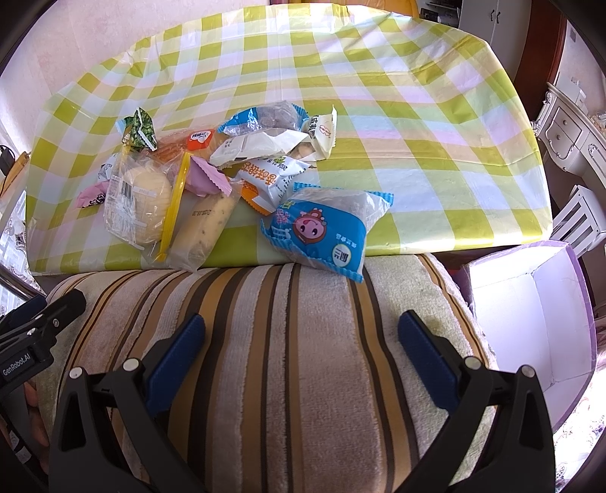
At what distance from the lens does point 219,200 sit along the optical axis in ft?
0.532

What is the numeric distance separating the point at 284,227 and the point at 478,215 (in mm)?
194

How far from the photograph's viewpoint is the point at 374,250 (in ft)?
0.574

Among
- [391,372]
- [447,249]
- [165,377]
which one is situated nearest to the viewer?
[165,377]

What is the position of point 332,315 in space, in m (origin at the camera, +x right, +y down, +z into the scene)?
(0.015, 0.032, 0.111)

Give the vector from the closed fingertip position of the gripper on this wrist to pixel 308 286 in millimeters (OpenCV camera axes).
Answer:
(2, -16, 1)

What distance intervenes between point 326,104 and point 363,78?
0.452 ft

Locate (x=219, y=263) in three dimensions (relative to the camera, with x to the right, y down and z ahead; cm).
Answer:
(-6.6, 1.1, 17.7)

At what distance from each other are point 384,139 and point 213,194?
20.0 centimetres

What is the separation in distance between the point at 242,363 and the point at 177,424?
0.042 metres

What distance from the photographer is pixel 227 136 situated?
19.0 cm

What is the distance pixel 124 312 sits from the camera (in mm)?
109

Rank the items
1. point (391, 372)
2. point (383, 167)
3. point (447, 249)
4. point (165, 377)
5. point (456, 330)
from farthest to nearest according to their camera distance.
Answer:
point (383, 167) > point (447, 249) > point (456, 330) > point (391, 372) > point (165, 377)

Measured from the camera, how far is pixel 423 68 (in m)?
0.301

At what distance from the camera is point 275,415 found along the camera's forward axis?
0.070 meters

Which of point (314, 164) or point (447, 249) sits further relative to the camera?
point (314, 164)

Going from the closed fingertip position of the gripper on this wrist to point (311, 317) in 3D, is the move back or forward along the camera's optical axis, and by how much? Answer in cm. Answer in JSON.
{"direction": "back", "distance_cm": 1.9}

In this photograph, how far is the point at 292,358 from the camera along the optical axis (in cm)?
9.1

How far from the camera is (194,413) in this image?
0.229 ft

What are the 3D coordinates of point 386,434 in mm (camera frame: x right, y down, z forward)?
(30, 66, 60)

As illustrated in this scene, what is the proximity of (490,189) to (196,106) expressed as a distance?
45.6cm

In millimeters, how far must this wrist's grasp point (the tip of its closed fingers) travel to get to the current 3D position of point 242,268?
65

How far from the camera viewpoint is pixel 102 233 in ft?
0.641

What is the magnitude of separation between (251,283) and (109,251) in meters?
0.180

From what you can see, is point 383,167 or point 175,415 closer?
point 175,415

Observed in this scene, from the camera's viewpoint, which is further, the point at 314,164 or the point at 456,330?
the point at 314,164

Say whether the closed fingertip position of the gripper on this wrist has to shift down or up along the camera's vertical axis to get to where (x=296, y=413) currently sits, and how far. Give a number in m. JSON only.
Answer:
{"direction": "down", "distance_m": 0.024}
